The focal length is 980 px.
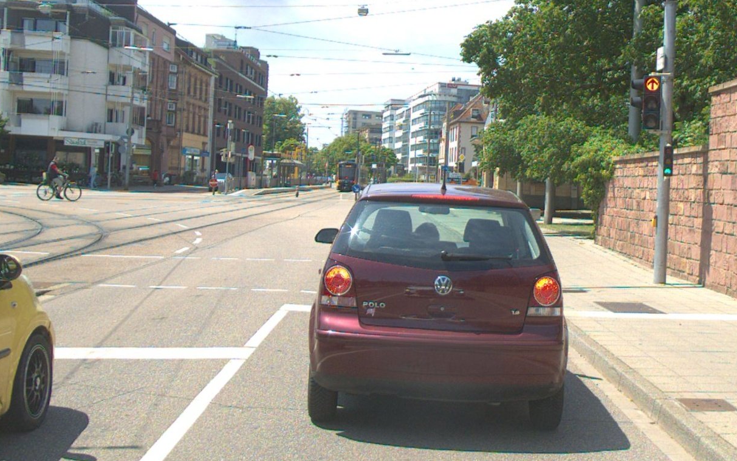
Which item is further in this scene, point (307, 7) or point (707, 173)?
point (307, 7)

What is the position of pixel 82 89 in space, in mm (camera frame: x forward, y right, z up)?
(71899, -20555, 9678)

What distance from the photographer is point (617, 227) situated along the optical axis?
70.6 feet

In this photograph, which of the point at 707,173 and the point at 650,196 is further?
the point at 650,196

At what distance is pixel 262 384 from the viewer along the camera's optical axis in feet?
23.8

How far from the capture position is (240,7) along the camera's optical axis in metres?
43.1

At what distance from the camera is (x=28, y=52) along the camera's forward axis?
71.7 metres

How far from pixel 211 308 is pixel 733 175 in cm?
757

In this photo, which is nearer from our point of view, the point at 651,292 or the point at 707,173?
the point at 651,292

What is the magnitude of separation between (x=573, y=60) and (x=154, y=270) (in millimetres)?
15384

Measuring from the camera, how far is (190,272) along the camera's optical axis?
49.5 feet

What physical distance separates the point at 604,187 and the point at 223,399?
17.4m

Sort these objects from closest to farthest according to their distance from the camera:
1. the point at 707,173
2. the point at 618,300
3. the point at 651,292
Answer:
1. the point at 618,300
2. the point at 651,292
3. the point at 707,173

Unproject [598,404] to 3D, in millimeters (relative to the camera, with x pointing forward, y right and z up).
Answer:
(6971, 1639, -1180)

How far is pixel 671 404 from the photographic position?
252 inches

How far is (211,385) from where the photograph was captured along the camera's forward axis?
709 centimetres

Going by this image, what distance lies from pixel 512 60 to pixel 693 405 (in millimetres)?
20837

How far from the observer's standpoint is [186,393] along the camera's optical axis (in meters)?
6.92

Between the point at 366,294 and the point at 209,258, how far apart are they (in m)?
12.5

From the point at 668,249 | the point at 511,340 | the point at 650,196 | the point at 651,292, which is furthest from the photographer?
the point at 650,196

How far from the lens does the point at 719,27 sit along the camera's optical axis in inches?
788

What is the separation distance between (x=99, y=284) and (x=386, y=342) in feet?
28.1

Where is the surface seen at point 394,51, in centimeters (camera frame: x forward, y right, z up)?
(5830, 152, 1019)
